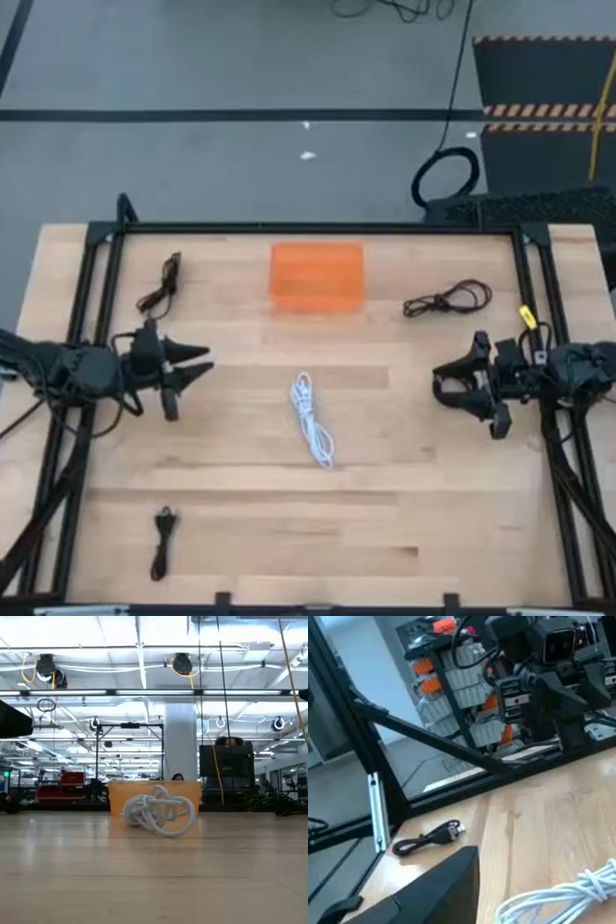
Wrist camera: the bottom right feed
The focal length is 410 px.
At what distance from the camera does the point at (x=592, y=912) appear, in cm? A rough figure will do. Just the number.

34

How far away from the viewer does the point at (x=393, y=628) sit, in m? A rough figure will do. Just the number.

5.23

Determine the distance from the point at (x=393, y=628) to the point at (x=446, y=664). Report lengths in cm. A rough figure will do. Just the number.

279

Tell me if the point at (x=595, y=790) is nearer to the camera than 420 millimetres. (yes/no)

no

